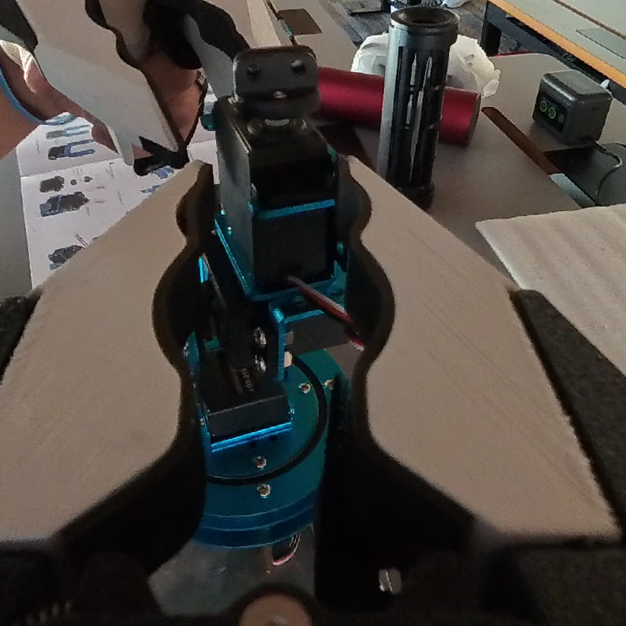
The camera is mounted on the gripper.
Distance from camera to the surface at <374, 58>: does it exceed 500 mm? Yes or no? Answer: yes
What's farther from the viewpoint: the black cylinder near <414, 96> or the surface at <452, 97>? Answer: the surface at <452, 97>
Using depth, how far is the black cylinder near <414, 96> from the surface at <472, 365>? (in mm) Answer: ~481 mm
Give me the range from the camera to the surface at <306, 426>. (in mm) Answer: ~276 mm
